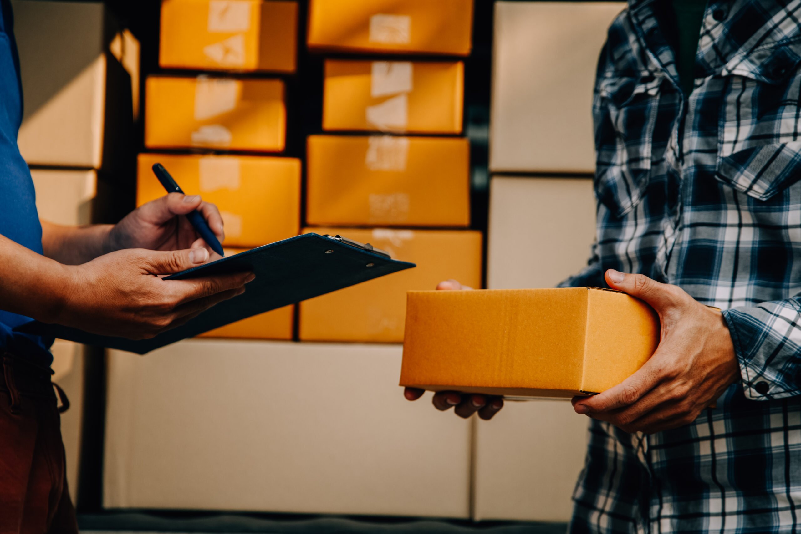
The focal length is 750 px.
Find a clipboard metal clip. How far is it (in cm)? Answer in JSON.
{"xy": [359, 245], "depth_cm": 59.4}
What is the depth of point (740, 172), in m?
0.641
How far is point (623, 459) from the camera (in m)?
0.716
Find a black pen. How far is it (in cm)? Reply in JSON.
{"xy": [193, 214], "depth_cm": 73.8}
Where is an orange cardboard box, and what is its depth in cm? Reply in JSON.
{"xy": [525, 340], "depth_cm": 57.1}
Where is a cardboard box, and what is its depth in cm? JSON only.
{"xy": [279, 432], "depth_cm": 112.0}
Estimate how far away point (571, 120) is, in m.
1.140
